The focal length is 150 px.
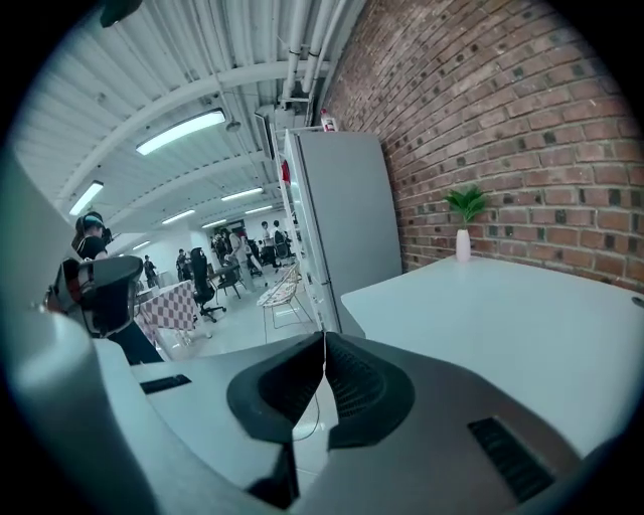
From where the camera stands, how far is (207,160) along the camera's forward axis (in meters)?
2.248

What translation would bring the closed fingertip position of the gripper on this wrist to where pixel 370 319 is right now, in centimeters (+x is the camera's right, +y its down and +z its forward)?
(11.5, 9.8, 23.2)

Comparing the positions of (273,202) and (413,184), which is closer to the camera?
(413,184)

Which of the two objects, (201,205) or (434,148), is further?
(201,205)

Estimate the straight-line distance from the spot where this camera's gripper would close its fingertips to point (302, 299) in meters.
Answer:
2.124

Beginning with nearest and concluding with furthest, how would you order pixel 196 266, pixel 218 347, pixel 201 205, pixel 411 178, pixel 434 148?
pixel 434 148
pixel 411 178
pixel 218 347
pixel 196 266
pixel 201 205

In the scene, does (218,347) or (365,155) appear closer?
(365,155)

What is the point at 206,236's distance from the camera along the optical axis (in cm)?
336.7

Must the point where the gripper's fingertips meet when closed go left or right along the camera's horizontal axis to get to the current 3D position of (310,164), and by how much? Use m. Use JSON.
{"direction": "left", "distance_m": 0.069}

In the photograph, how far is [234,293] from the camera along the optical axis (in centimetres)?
307.7

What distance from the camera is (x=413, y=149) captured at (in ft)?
2.061

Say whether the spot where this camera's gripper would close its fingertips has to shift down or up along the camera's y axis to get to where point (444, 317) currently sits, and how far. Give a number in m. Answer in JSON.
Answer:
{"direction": "down", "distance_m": 0.080}

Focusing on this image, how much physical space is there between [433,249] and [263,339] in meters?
1.690

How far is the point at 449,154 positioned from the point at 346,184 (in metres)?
0.505

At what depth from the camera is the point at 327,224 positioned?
744 mm

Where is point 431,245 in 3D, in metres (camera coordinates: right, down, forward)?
(0.568, -0.057, 0.718)

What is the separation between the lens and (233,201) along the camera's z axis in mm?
3416

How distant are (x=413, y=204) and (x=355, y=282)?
55.1cm

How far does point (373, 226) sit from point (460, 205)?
45.1cm

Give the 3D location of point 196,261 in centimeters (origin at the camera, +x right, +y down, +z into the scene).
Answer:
(-194.3, 6.7, 187.2)

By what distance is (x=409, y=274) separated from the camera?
516 mm

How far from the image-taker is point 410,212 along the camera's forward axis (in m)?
0.805

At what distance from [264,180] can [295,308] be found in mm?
3226

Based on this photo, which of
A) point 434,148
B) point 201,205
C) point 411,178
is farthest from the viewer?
point 201,205

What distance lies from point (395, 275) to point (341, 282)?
37.1 cm

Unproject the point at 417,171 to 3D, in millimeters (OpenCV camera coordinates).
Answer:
(479, -447, 660)

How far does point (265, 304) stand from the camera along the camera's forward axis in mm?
1154
